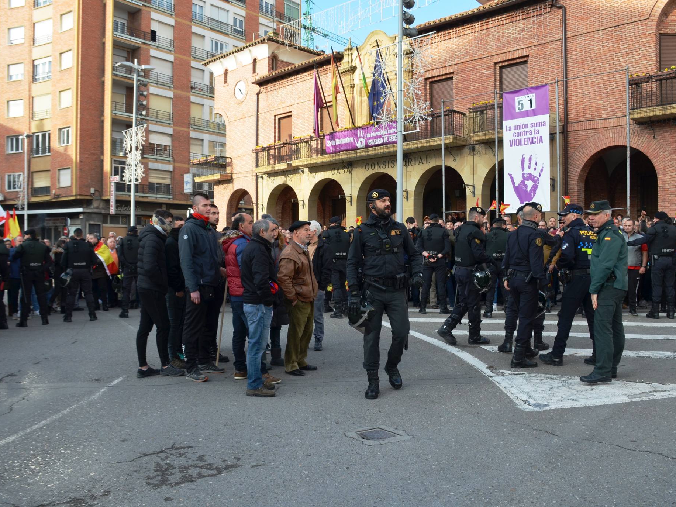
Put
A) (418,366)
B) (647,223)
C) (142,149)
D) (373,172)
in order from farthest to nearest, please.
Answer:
1. (142,149)
2. (373,172)
3. (647,223)
4. (418,366)

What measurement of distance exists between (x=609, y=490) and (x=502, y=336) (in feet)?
20.0

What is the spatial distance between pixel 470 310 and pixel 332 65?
63.1 ft

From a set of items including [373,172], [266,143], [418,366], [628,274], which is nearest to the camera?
[418,366]

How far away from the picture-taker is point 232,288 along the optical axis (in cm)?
725

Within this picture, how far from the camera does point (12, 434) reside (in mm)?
5165

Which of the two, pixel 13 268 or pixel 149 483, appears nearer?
pixel 149 483

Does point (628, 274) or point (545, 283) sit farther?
point (628, 274)

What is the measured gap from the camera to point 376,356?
6200 mm

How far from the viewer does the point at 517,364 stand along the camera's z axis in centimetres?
738

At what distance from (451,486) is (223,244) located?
5.01 metres

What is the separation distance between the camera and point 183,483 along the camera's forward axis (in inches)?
158

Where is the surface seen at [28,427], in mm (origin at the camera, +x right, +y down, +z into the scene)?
(-2842, 1595, 5372)

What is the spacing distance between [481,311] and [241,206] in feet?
83.9

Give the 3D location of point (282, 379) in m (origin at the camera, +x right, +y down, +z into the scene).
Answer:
(-0.68, 1.54, 7.14)

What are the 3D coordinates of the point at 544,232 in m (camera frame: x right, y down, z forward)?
(2.64, -0.27, 7.56)

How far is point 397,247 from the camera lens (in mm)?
6433

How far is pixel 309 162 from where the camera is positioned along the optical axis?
86.2ft

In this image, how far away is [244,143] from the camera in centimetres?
3103

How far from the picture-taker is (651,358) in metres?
7.73

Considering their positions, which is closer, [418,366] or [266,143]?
[418,366]

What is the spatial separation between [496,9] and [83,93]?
33.8 metres

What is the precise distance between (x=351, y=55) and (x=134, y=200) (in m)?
11.2
